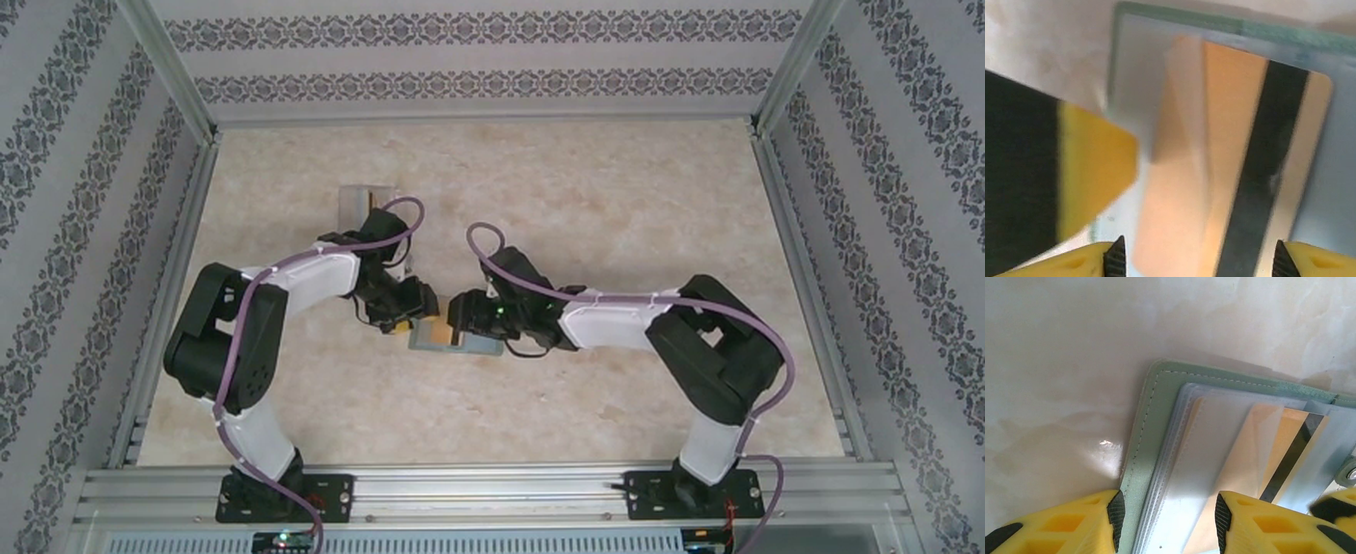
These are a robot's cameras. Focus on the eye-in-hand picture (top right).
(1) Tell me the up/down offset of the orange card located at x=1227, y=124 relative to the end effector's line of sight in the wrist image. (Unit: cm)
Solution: up 1.0
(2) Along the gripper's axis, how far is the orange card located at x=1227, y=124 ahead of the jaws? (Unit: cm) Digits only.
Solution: 4.9
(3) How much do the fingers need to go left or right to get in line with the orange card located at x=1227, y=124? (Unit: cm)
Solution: right 1.0
